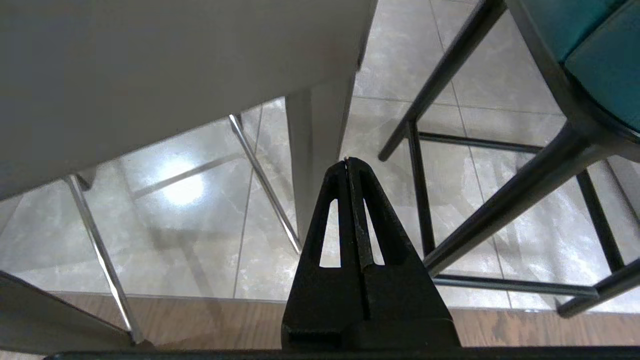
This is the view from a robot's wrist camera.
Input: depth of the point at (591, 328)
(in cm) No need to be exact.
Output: I'd estimate 70 centimeters.
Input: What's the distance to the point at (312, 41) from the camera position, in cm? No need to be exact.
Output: About 22 centimeters.
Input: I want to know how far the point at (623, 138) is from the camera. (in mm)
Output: It's roughly 241 millimeters from the lens.
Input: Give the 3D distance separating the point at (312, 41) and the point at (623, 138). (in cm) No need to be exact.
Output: It comes to 24 centimeters.
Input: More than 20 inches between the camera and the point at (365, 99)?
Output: Yes
